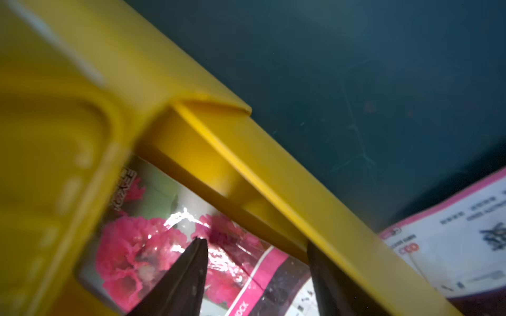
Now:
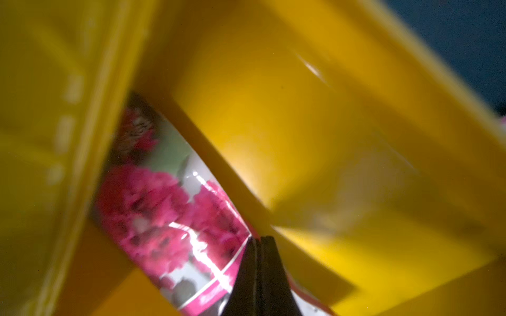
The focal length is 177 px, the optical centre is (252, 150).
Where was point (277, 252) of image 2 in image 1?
on the gripper
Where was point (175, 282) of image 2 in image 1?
out of view
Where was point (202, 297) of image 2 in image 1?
out of view
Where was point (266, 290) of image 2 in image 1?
on the gripper
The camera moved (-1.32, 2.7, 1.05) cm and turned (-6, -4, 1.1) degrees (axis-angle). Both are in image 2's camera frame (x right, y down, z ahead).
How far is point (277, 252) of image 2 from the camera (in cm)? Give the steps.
Same point in image 1: it moves with the camera, so can't triangulate
Depth by eye: about 8.6 cm
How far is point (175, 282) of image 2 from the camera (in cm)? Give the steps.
Same point in image 1: out of view, so can't triangulate
Depth by eye: about 10.9 cm
